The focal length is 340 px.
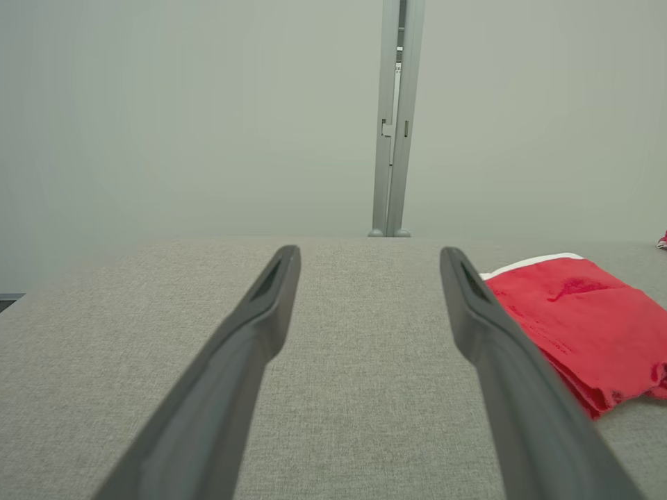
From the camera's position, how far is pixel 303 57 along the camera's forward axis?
2.189ft

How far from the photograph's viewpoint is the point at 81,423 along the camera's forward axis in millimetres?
245

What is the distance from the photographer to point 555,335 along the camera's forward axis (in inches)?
9.98

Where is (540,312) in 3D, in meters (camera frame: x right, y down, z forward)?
(0.177, 0.054, 0.275)

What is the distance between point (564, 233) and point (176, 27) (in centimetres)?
101.1

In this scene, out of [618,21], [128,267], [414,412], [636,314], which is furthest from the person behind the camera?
[618,21]

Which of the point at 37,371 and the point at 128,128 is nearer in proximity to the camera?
the point at 37,371

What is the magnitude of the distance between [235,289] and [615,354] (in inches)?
13.73

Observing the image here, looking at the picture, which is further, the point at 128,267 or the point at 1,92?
the point at 1,92

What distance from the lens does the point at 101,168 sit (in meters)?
0.774

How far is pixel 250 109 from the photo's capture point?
71.4 centimetres

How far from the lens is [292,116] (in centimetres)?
72.1

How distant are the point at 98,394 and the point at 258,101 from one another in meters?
0.610

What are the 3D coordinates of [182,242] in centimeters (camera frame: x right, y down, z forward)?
(-21.8, -1.2, 50.6)

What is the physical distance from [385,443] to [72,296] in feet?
1.210

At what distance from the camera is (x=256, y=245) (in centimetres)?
48.1

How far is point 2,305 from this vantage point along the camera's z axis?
3.081 ft

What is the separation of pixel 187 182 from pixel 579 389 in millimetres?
797

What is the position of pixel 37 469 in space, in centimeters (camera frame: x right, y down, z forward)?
(-18.7, 13.9, 21.9)

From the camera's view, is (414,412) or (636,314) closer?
(414,412)

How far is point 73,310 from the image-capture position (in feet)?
1.190

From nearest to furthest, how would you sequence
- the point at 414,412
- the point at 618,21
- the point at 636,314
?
1. the point at 414,412
2. the point at 636,314
3. the point at 618,21

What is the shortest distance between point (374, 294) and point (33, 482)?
0.290 metres
